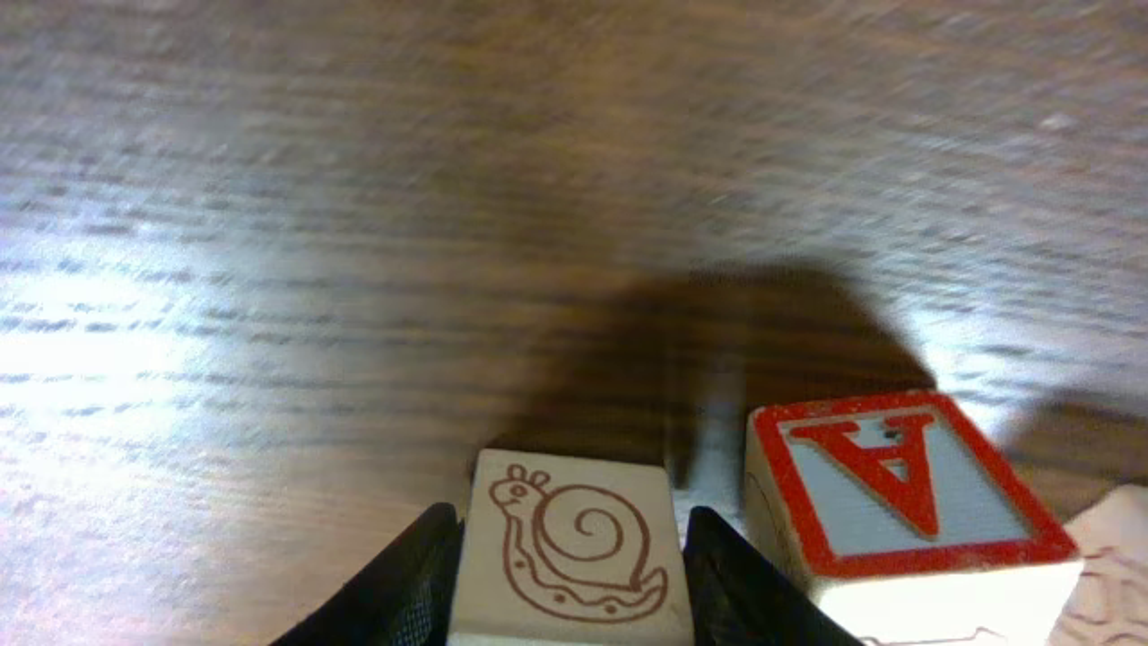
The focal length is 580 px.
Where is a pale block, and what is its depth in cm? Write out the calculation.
Pixel: (571, 573)
Edge pixels: (462, 547), (678, 545)
Span in the image = √((678 − 462)² + (547 − 545)²) = 216 px
Physical span ≈ 3.0 cm
Depth = focal length × physical span / span in the image = 580 × 3.0 / 216 = 8.1 cm
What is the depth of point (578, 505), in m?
0.09
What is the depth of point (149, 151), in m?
0.07
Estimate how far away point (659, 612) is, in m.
0.07
